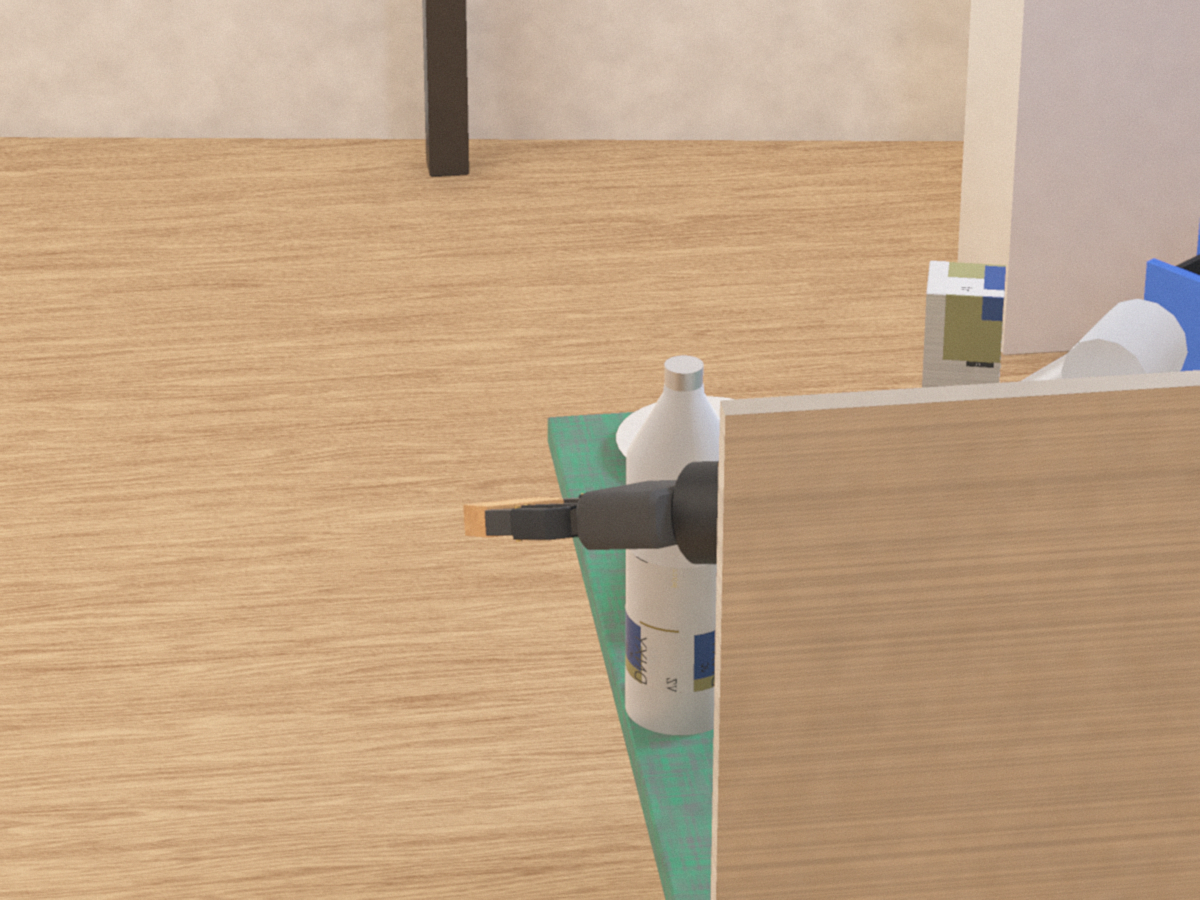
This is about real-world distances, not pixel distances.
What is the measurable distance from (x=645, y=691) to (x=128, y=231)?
2.47m

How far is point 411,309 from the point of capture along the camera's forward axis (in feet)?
16.54

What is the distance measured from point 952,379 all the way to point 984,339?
49 mm

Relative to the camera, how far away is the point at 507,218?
17.387 feet

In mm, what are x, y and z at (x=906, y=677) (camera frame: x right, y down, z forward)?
(199, 148, 2398)

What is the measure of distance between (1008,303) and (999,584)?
2.54 m

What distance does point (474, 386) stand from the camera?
15.886 ft

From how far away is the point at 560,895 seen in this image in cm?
383.8

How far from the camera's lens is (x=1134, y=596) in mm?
2392

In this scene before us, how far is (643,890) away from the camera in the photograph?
384.6cm

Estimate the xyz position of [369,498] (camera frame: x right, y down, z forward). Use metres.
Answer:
(-0.286, 0.060, 4.578)

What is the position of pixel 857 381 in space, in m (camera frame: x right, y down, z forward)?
(0.339, -0.090, 4.855)

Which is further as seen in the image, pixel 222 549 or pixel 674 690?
pixel 222 549

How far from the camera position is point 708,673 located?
293.2 centimetres

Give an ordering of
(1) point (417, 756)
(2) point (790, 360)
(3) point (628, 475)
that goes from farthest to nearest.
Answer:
1. (2) point (790, 360)
2. (1) point (417, 756)
3. (3) point (628, 475)

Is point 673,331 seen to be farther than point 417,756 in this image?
Yes

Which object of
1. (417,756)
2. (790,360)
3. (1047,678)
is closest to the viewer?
(1047,678)

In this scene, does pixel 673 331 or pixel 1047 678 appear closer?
pixel 1047 678

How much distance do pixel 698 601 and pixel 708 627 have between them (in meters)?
0.03

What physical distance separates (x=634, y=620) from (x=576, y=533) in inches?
11.10

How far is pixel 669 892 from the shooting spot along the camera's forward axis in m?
2.78

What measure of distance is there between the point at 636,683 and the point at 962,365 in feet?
1.61

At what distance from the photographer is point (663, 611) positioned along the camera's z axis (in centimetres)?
290.1
